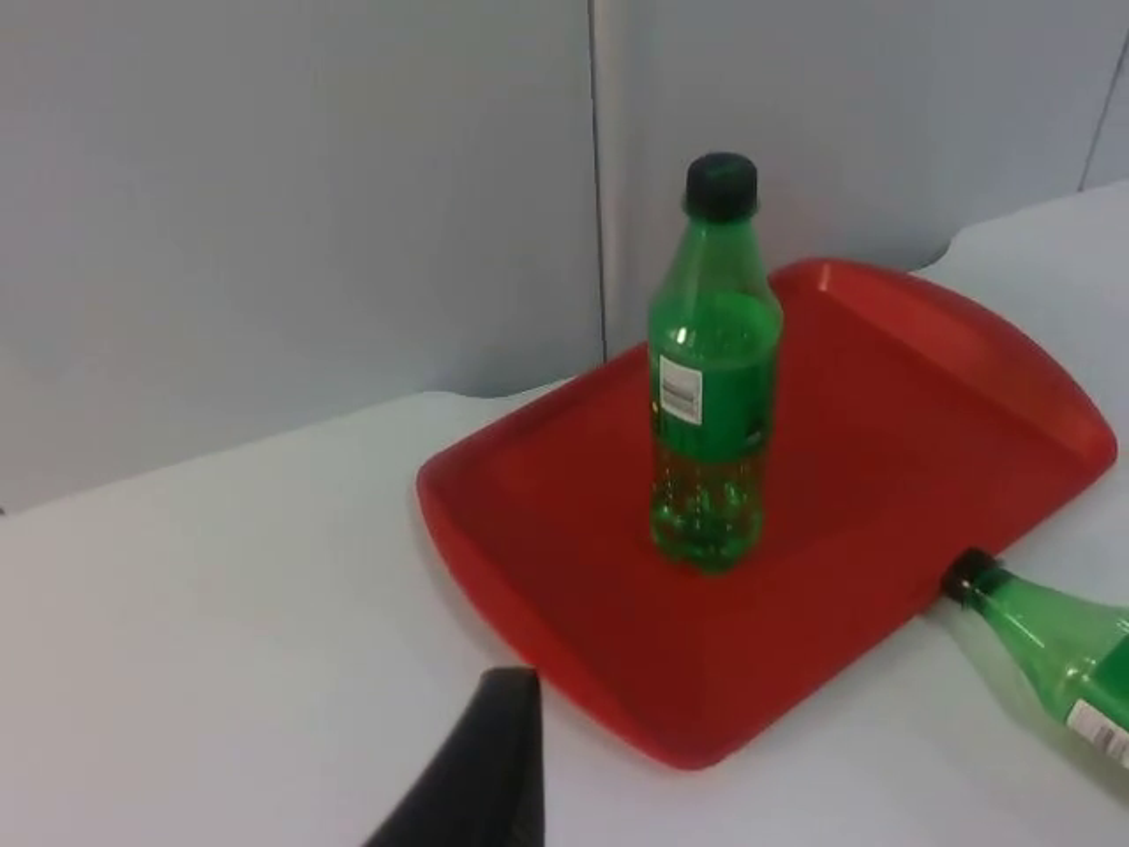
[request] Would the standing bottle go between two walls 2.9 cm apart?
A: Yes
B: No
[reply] B
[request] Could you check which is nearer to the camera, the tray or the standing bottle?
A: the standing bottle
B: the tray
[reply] A
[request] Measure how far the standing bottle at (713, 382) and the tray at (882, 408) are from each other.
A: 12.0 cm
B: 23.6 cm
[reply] B
